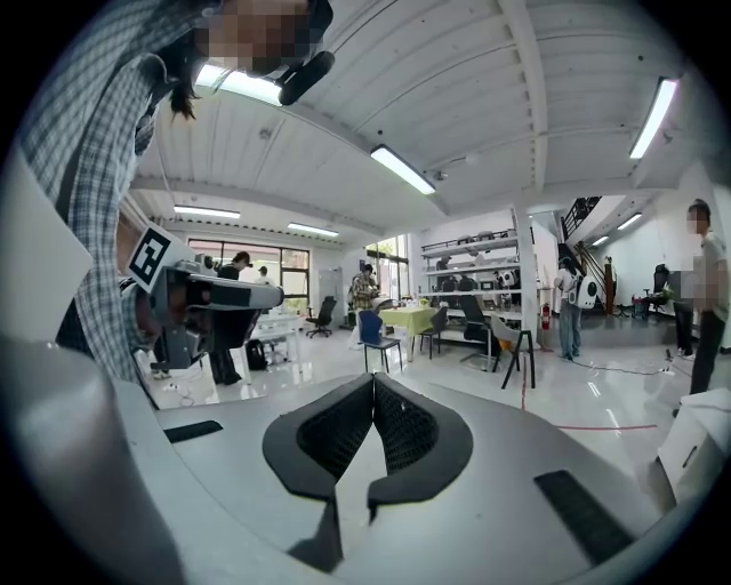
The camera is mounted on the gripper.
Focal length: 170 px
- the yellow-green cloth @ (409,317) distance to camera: 7.8 feet
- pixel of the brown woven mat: no brown woven mat in this image
